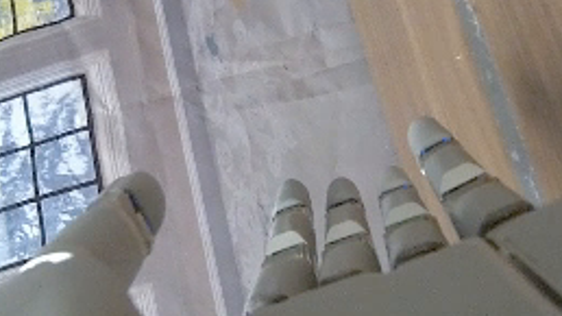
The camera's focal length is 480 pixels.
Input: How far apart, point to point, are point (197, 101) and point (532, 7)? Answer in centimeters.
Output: Around 37.3 cm, point to point.
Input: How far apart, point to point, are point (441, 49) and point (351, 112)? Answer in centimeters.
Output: Around 21.4 cm, point to point.
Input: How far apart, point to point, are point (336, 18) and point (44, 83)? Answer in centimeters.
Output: Around 32.4 cm, point to point.
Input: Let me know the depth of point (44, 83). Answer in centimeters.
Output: 52.5 cm or so.
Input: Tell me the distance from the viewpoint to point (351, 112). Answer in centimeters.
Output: Roughly 50.6 cm.
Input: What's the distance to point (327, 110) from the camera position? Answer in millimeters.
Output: The depth is 507 mm.
